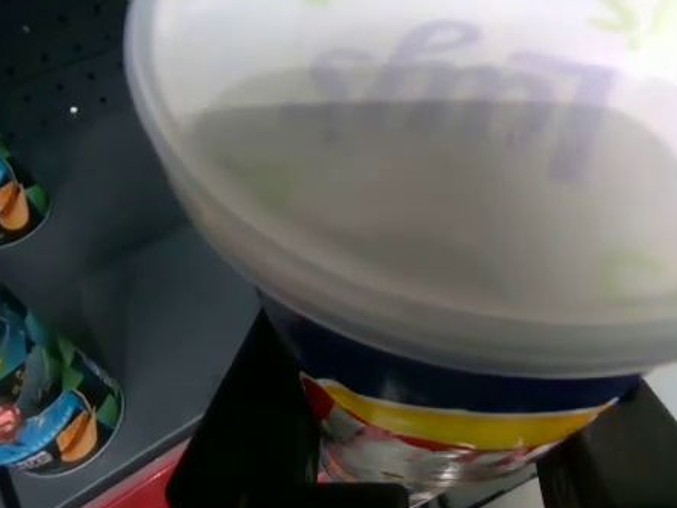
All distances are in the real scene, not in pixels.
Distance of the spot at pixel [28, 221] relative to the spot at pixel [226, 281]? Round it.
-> 6 inches
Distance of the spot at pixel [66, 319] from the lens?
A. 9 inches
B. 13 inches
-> B.
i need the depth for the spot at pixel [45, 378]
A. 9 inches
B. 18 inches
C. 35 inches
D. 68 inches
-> A.
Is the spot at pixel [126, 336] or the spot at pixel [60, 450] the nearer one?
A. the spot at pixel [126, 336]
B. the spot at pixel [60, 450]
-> B.
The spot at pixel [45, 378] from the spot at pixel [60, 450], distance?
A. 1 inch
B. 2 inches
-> B.
